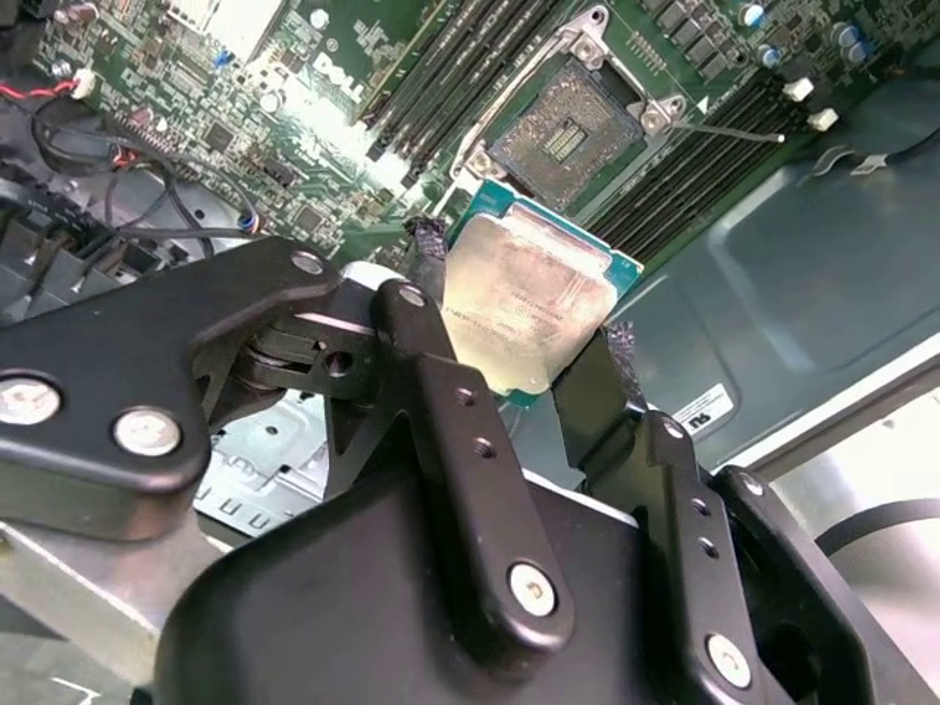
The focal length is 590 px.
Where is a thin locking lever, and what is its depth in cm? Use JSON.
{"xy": [726, 134], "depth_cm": 28.0}
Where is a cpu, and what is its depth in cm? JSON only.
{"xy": [538, 287], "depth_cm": 14.1}
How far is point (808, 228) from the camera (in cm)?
25.9
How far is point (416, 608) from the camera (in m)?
0.061
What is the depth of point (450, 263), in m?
0.138
